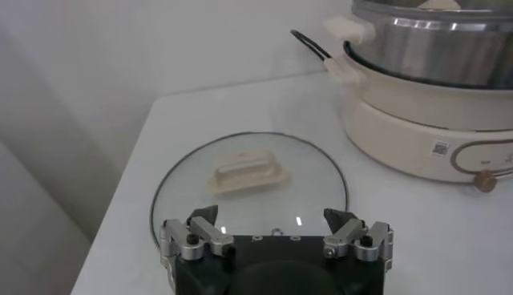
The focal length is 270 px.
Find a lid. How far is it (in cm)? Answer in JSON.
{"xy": [262, 174], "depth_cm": 36.1}
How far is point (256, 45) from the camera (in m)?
0.609
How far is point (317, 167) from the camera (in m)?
0.398
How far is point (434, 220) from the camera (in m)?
0.316
